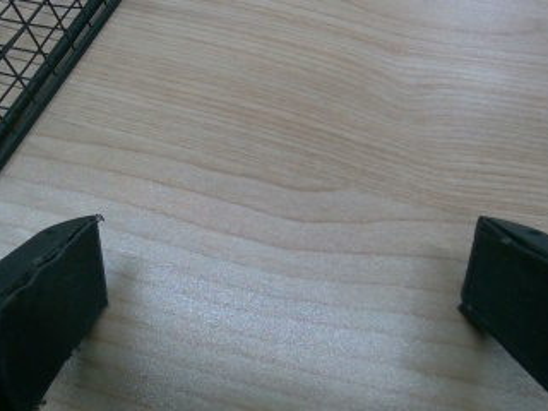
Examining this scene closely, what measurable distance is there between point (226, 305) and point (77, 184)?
0.058 meters

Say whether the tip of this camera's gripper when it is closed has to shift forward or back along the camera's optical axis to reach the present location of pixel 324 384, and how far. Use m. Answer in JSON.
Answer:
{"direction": "back", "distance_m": 0.024}

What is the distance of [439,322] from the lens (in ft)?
0.319

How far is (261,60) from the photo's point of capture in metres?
0.135

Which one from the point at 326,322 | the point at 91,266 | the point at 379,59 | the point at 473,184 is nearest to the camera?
the point at 91,266

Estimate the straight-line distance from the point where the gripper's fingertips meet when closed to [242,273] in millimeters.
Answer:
20

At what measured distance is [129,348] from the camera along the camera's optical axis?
0.292 feet

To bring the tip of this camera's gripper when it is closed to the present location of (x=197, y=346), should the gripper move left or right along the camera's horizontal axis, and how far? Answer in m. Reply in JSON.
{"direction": "left", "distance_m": 0.021}

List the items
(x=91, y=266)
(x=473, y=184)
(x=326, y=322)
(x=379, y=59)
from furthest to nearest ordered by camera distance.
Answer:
(x=379, y=59)
(x=473, y=184)
(x=326, y=322)
(x=91, y=266)

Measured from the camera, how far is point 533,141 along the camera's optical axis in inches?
4.95

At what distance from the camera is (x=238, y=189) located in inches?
4.36

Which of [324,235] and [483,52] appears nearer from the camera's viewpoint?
[324,235]

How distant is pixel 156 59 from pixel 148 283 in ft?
0.272

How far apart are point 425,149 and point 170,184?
3.18 inches

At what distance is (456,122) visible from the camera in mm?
127

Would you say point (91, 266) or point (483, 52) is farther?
point (483, 52)

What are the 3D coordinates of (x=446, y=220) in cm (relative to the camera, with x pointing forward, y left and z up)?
(11.1, -5.0, -0.4)

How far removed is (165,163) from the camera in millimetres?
113

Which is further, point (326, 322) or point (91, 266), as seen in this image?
point (326, 322)

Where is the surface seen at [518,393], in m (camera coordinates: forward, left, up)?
(0.091, -0.057, -0.044)

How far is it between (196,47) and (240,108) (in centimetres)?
3.4

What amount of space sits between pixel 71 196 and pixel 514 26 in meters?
0.174

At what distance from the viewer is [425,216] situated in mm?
111

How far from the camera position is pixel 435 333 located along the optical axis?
9.6 cm

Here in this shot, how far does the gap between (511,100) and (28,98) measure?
0.164 m

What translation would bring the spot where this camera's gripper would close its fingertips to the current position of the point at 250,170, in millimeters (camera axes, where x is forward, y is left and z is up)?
(1, 9, 17)

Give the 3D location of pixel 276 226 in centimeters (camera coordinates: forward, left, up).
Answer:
(10.6, -0.1, -0.6)
